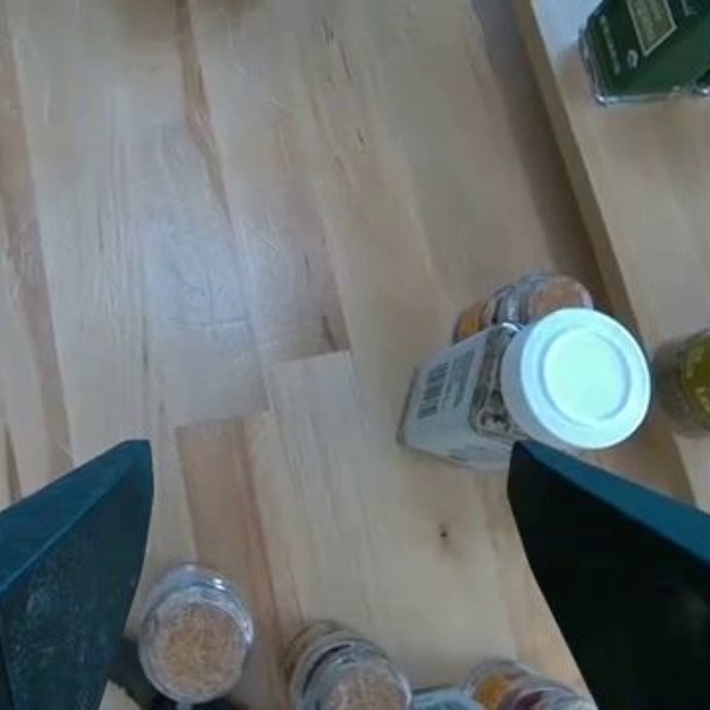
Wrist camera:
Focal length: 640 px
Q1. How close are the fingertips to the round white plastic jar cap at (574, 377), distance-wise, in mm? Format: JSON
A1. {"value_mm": 119}

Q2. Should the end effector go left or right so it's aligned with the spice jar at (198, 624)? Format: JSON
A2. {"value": "left"}

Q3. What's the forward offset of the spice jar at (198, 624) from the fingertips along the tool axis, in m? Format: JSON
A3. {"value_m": 0.070}

